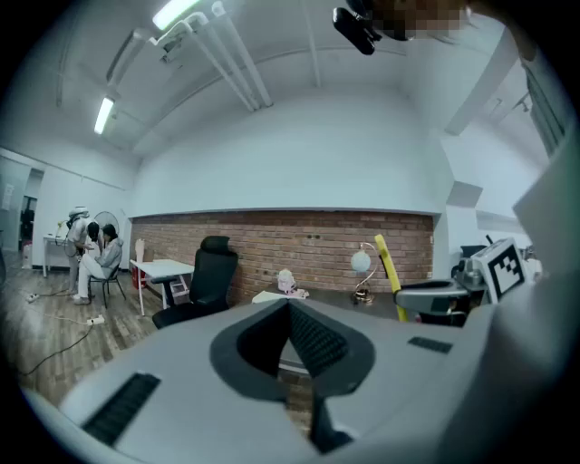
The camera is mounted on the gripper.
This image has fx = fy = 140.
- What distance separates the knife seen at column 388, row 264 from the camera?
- 0.180m
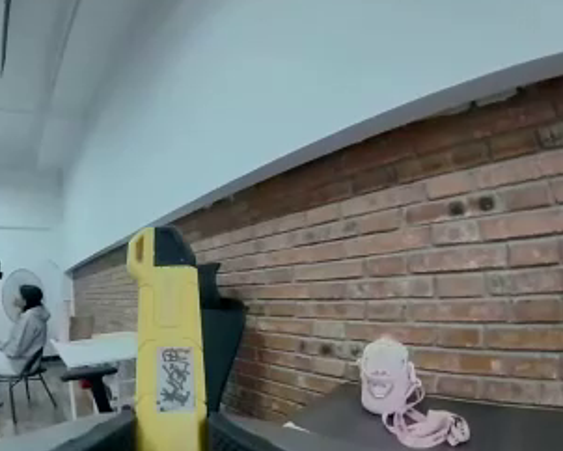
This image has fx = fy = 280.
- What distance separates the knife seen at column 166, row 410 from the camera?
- 0.082m
